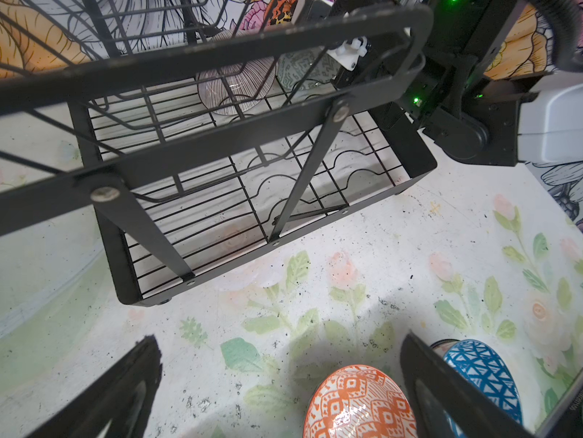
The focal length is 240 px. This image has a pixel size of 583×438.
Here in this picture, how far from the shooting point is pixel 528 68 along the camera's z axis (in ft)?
1.625

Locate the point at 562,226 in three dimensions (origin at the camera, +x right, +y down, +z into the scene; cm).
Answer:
(48.6, 1.2, 46.4)

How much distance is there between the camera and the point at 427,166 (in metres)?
0.356

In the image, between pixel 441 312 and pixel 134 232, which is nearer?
pixel 134 232

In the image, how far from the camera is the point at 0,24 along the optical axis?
11.56 inches

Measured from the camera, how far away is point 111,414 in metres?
0.066

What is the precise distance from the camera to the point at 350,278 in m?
0.344

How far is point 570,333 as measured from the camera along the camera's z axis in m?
0.394

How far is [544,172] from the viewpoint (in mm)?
534

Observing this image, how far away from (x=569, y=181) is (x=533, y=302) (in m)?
0.284

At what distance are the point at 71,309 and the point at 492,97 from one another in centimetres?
45.9

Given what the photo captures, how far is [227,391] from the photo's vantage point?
27.1cm

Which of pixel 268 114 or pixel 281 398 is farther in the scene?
pixel 281 398

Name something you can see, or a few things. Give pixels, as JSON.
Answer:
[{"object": "pink-lined bowl", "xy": [235, 81]}]

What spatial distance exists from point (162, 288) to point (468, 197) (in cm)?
49.4

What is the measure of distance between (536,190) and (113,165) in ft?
2.155

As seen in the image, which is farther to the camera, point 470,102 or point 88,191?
point 470,102

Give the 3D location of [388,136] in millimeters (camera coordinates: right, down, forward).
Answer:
(157, -125, 401)
